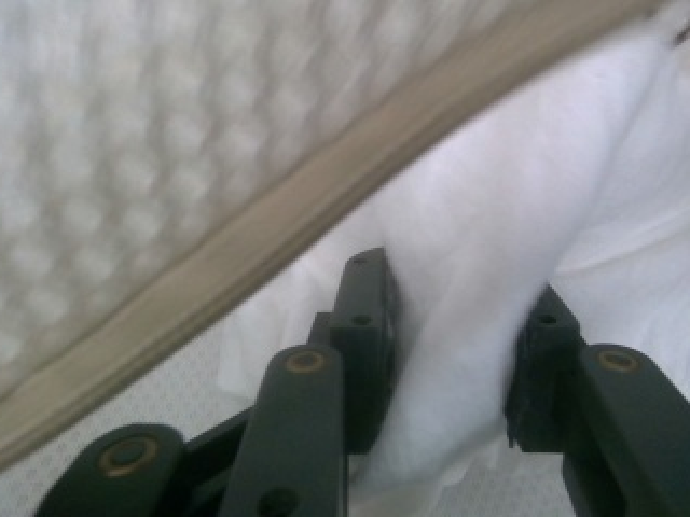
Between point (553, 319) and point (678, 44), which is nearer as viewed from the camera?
point (553, 319)

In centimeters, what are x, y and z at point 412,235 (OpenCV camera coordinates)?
(1.4, -0.5, 9.6)

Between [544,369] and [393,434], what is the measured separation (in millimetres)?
27

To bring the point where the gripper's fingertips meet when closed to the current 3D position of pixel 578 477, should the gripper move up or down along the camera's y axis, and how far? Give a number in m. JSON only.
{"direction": "down", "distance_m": 0.025}

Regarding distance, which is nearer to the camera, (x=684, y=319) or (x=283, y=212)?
(x=283, y=212)

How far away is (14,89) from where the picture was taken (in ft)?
0.292

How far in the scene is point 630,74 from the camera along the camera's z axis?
0.093m

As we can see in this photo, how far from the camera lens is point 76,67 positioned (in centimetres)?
8.7

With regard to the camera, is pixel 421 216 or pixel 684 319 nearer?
pixel 421 216

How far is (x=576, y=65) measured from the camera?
0.092 metres

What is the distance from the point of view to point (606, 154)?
0.089m

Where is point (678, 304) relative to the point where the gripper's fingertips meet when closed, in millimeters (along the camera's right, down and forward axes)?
(85, 7, 27)

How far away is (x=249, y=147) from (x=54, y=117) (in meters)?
0.035

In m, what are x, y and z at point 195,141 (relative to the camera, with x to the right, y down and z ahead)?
(-0.027, -0.022, 0.089)

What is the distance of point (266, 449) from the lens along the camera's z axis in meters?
0.055

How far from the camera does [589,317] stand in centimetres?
12.8

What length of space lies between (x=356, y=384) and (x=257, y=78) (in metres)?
0.057

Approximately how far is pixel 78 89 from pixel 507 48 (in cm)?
7.8

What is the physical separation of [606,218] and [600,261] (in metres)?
0.013

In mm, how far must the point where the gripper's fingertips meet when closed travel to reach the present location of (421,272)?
20

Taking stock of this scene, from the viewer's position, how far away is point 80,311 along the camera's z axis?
95 millimetres

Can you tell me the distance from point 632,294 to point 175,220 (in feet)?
0.412

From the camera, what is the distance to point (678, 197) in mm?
135

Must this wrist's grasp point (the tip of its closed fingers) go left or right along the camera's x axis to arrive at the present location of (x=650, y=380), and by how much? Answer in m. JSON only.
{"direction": "right", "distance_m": 0.023}

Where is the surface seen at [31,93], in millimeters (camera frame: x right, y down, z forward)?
(-56, -30, 89)
